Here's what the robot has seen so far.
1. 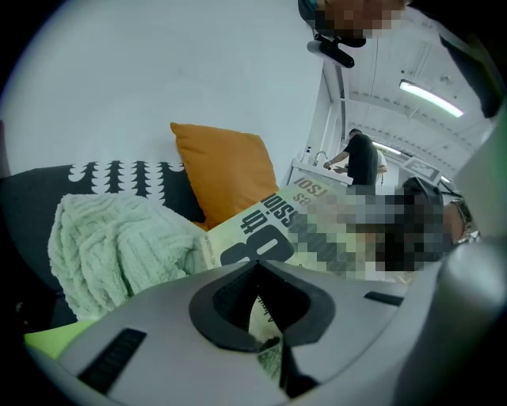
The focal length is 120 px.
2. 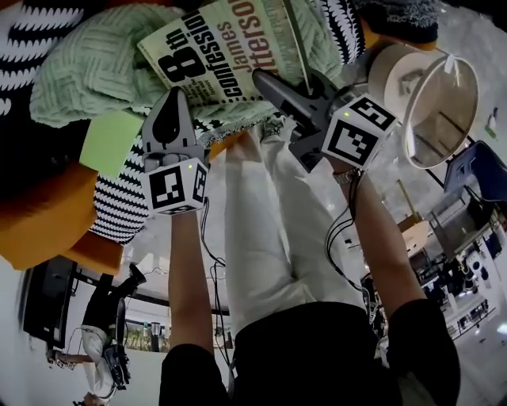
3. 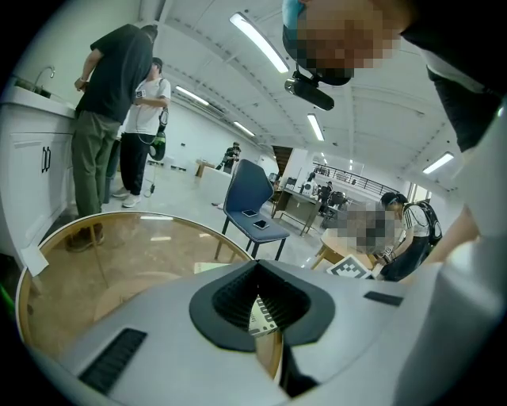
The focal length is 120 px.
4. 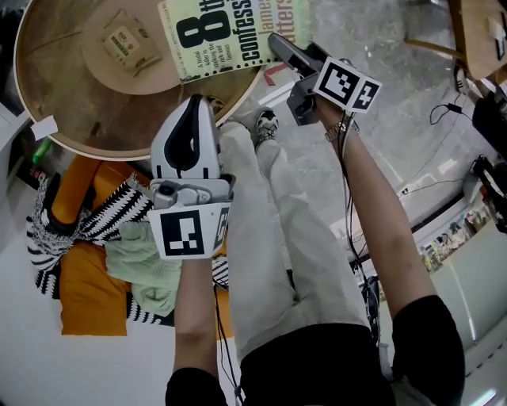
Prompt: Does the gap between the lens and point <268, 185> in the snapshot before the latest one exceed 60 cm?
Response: yep

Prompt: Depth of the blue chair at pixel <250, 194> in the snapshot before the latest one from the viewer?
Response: 95.0 cm from the camera.

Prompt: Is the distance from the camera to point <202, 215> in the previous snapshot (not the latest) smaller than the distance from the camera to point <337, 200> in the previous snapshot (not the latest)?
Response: yep

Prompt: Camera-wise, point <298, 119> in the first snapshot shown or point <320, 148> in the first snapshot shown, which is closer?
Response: Point <298, 119> in the first snapshot shown.

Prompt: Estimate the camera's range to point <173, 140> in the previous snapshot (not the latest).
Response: I'd say 366.1 cm.

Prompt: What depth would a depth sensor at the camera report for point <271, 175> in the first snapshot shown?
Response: Estimated at 47.5 cm.

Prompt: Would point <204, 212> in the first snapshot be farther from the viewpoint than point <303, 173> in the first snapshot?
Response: nope

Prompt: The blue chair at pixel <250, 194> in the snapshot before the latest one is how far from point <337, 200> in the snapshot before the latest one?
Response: Close to 441.2 cm.

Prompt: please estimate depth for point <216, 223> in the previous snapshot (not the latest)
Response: Looks like 150.4 cm.

